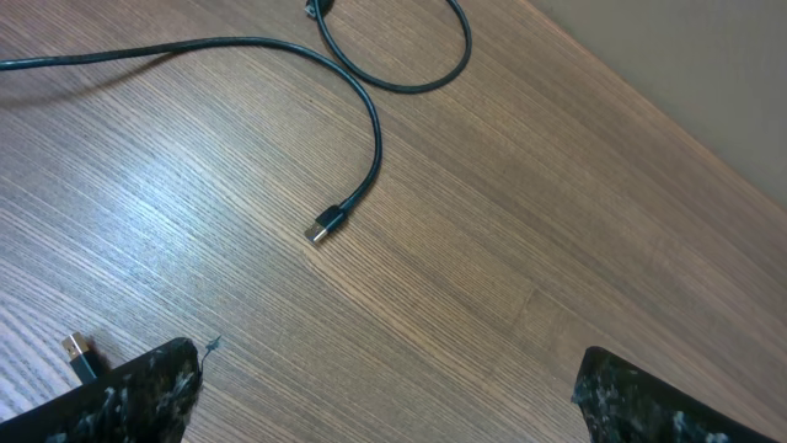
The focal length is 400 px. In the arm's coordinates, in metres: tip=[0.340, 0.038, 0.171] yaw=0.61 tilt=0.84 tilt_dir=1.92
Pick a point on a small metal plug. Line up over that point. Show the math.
Small metal plug: at (319, 230)
Spot straight below the gripper: (314, 366)
Gap right in the image ≈ -0.004 m
Gap up in the image ≈ 0.092 m
Image right, in the arm's axes = (cos(yaw), sin(yaw)) = (cos(0.61), sin(0.61)) = (0.820, 0.573)
Image up, in the arm's axes = (-sin(yaw), cos(yaw)) = (-0.573, 0.820)
Move = gap right * image right + gap up * image up = -0.004 * (0.820, 0.573) + 0.092 * (-0.573, 0.820) = (-0.056, 0.073) m
Target = tip + move = (0.340, 0.038) + (-0.056, 0.073) = (0.284, 0.111) m
Distance to move = sqrt((-0.056)^2 + 0.073^2) = 0.092 m
Lined up already (within 0.02 m)? 0.092 >= 0.02, so no
